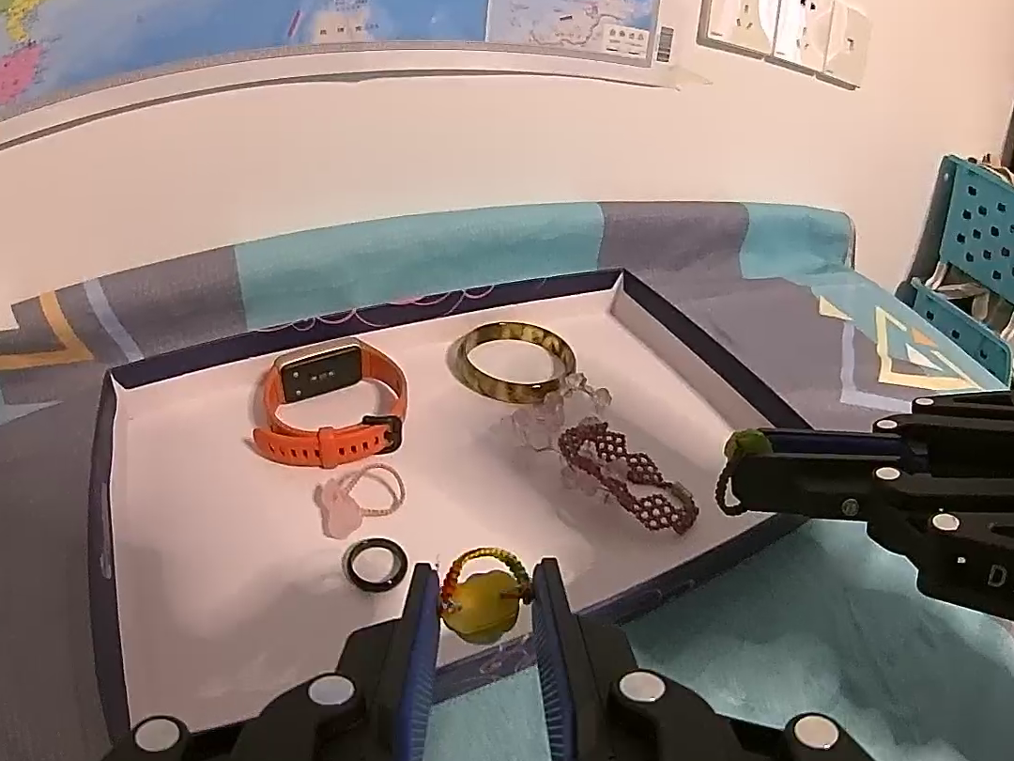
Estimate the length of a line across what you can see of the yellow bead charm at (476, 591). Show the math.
Physical span: about 1.8 cm
Opposite edges: (445, 577), (520, 611)
Apparent span = sqrt((520 - 445)^2 + (611 - 577)^2) = 82 px
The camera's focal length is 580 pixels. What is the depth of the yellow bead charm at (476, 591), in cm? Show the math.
Distance from the camera = focal length * physical span / apparent span = 580 * 1.8 / 82 = 12.7 cm
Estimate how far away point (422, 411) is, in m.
0.27
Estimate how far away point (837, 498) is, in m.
0.14
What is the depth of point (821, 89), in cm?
42.1
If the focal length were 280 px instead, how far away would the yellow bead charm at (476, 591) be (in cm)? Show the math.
Distance from the camera = focal length * physical span / apparent span = 280 * 1.8 / 82 = 6.1 cm
